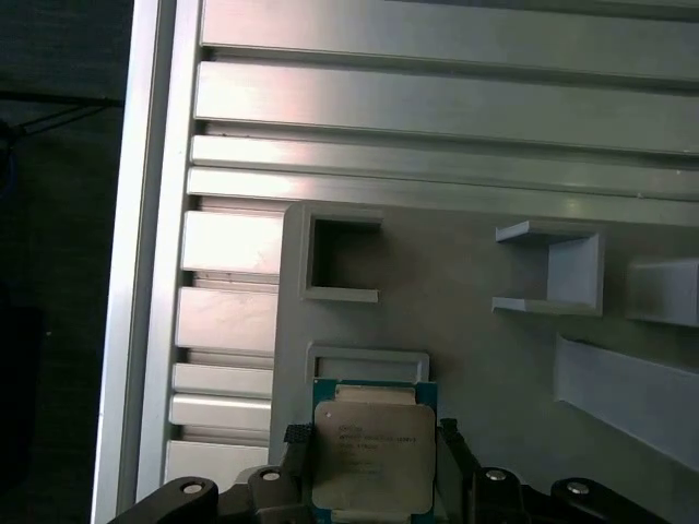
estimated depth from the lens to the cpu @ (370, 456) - 15 cm
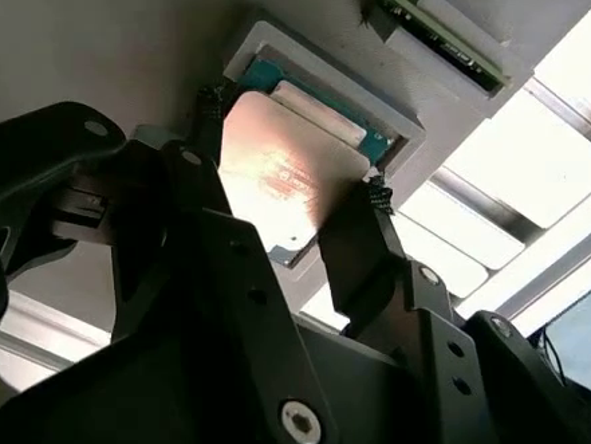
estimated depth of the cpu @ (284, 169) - 15 cm
